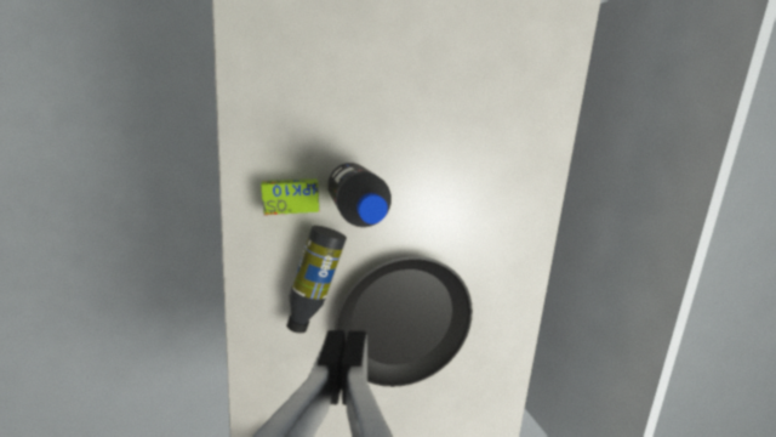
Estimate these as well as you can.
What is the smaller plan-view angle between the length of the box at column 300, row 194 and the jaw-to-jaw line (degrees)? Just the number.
1

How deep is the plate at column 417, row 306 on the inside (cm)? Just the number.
1.8

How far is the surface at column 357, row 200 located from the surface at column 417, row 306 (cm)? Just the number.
27.0

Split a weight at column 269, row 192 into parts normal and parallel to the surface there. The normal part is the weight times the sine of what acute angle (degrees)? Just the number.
90

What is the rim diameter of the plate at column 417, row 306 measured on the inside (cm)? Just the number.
21.7

